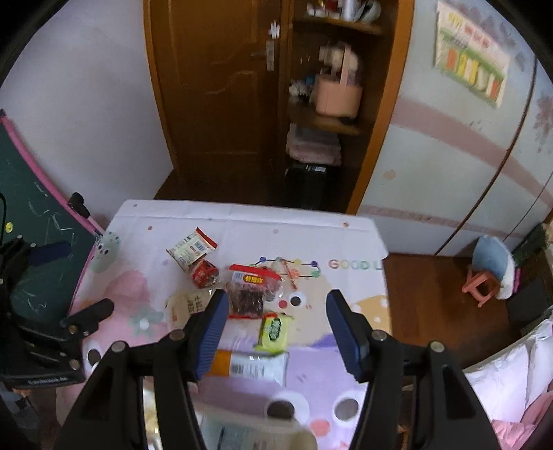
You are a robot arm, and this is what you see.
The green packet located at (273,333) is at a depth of 292 millimeters.
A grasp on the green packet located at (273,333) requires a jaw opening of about 40 millimeters.
